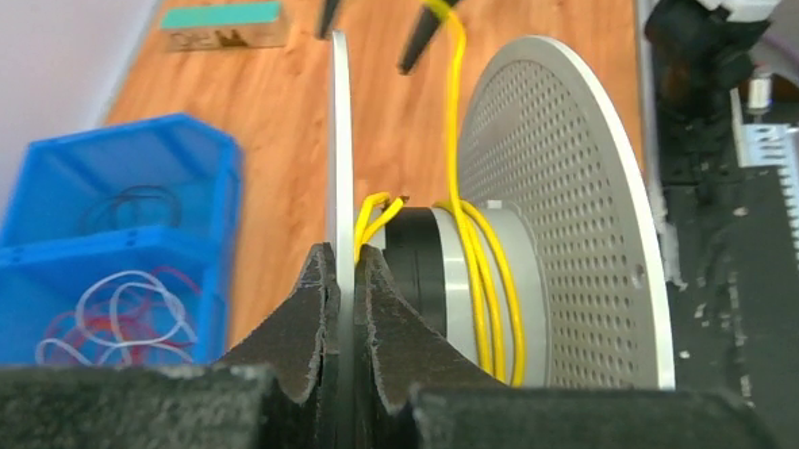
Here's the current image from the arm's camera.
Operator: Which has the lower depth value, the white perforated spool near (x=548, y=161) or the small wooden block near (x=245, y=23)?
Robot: The white perforated spool.
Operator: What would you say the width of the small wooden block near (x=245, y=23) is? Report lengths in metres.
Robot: ~0.060 m.
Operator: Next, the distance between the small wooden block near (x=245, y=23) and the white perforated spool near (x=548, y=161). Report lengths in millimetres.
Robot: ~712 mm.
